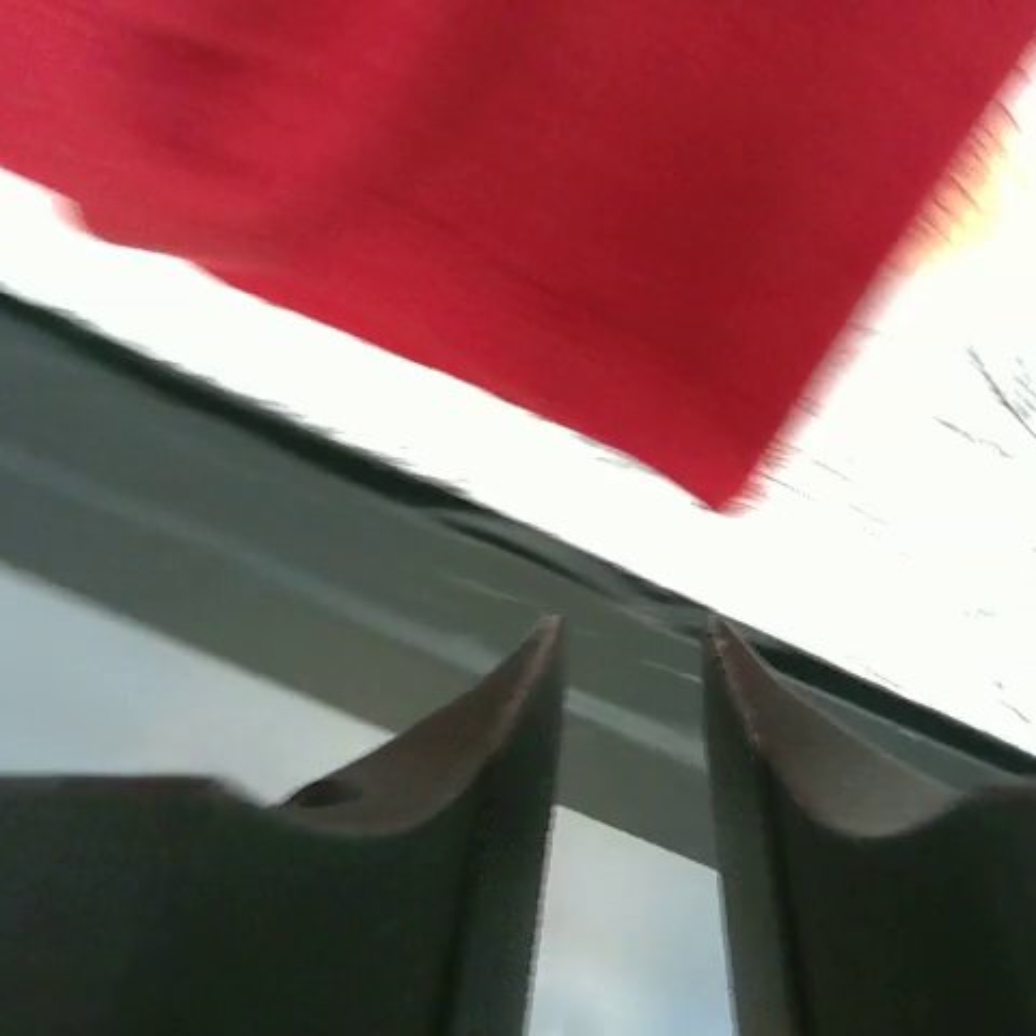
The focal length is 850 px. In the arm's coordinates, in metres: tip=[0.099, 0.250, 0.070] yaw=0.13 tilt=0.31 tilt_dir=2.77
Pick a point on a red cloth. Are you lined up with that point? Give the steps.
Red cloth: at (622, 214)
Spot straight below the gripper: (693, 477)
Gap right in the picture ≈ -0.014 m
Gap up in the picture ≈ 0.057 m
Picture right, in the arm's axes = (cos(yaw), sin(yaw)) = (cos(0.13), sin(0.13)) = (0.992, 0.130)
Picture up, in the arm's axes = (-sin(yaw), cos(yaw)) = (-0.130, 0.992)
Move = gap right × picture right + gap up × picture up = -0.014 × (0.992, 0.130) + 0.057 × (-0.130, 0.992) = (-0.021, 0.055) m
Target = tip + move = (0.099, 0.250) + (-0.021, 0.055) = (0.078, 0.305) m
Length of the move = √((-0.021)² + 0.055²) = 0.059 m
Lined up (within 0.02 m)? 0.059 ≥ 0.02, so no
